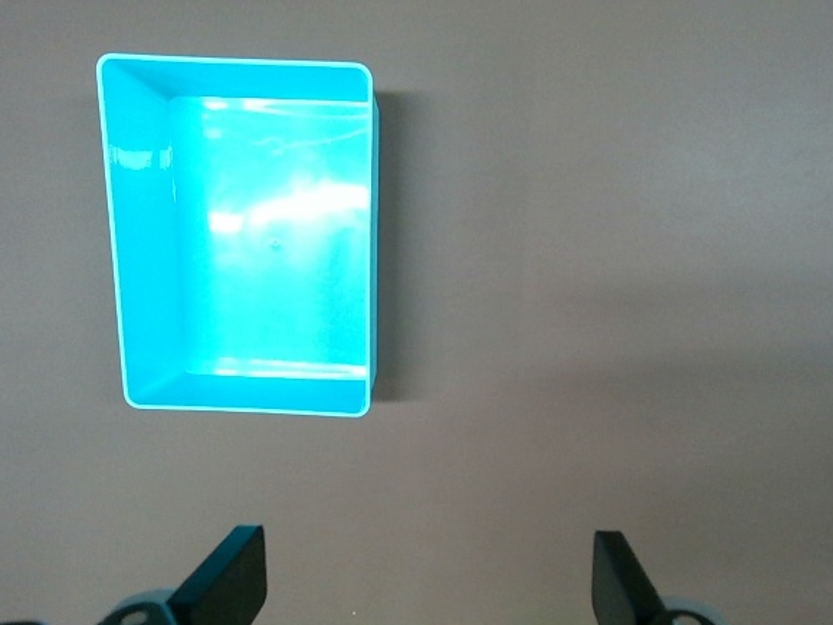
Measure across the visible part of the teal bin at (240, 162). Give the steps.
Physical span ≈ 32.4 cm
Opposite edges: (235, 410), (238, 60)
Apparent span = sqrt((238 - 235)^2 + (410 - 60)^2) = 350 px
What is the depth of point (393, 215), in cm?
60.1
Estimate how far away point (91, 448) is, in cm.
65.3
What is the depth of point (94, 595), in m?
0.69
